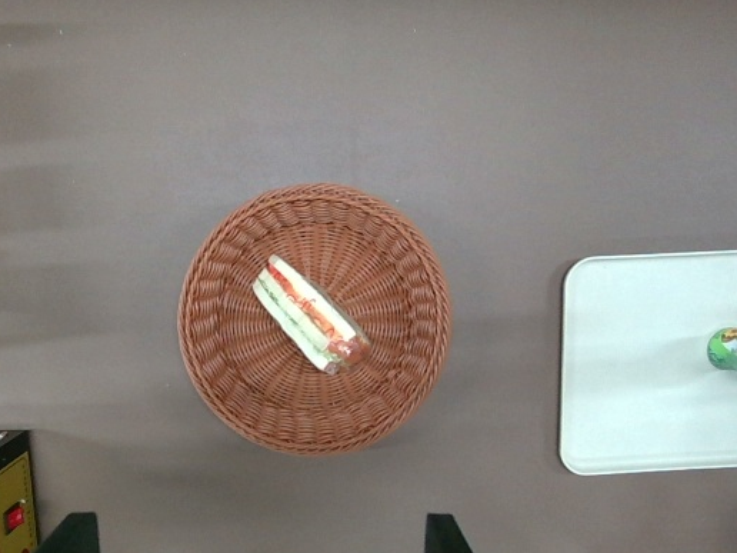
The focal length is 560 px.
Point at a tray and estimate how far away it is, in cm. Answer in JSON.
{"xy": [647, 367], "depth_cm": 63.7}
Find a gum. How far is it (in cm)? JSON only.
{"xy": [734, 350], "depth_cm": 59.0}
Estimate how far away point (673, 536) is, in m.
0.67
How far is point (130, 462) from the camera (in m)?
0.65
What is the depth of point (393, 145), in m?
0.59
